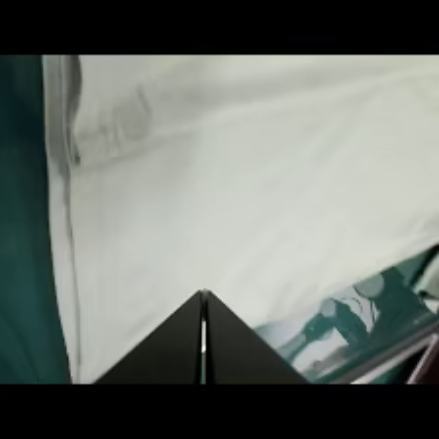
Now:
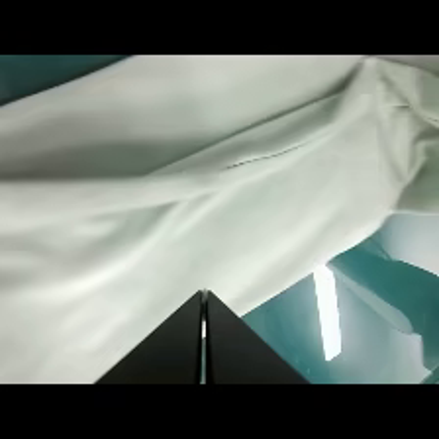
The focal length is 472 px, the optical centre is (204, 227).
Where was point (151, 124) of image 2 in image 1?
out of view
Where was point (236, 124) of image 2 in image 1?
out of view
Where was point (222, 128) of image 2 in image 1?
out of view
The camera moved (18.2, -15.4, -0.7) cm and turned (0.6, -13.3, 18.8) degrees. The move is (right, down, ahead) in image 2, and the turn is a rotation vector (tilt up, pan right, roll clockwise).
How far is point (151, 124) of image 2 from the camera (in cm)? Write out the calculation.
In image 1: out of view, so can't triangulate
Depth ≈ 26.4 cm
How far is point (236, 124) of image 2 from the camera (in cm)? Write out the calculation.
In image 1: out of view, so can't triangulate
Depth ≈ 29.2 cm
